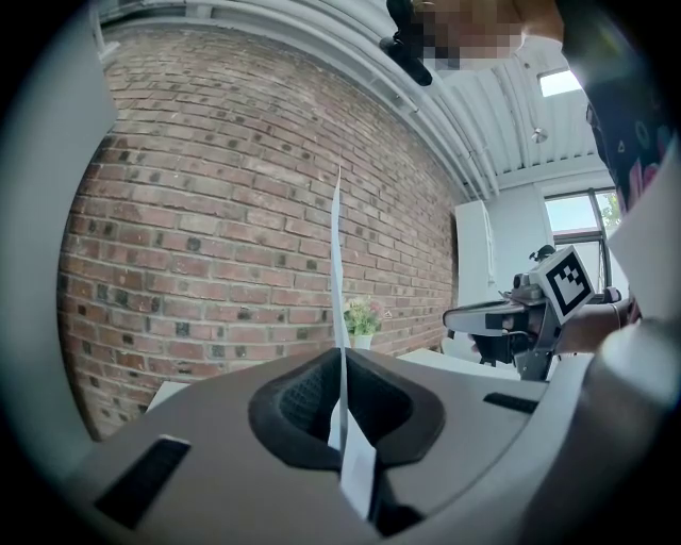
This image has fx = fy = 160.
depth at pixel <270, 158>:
48.4 cm.
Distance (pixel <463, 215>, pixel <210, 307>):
189.5 cm.
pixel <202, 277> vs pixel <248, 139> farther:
Pixel <248, 139>.
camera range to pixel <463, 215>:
127.1 cm.
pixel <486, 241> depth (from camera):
108.2 cm.
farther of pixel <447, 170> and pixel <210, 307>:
Pixel <447, 170>.
